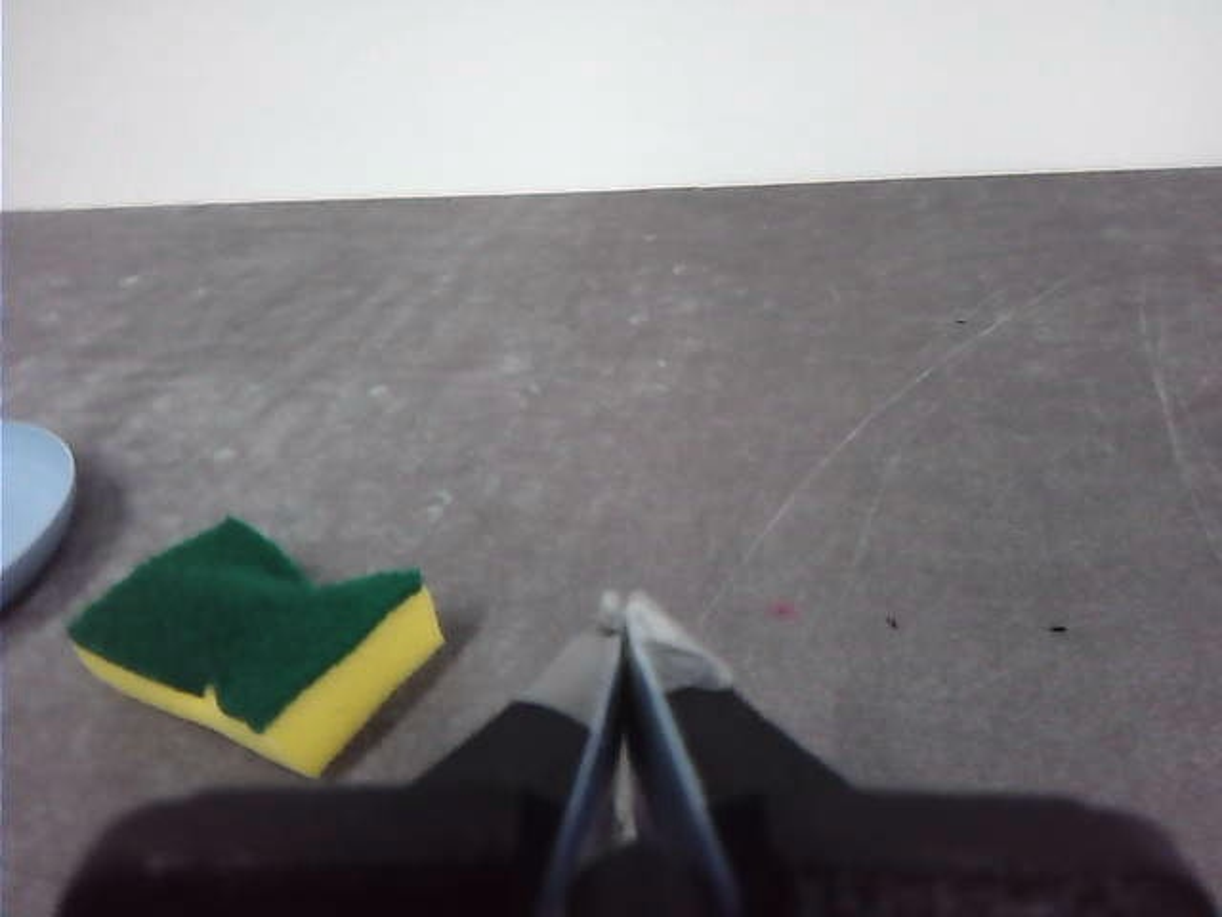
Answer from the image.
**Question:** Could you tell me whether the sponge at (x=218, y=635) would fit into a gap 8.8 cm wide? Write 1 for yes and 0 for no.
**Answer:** 1

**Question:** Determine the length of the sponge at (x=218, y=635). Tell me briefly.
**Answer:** It measures roughly 9.9 cm.

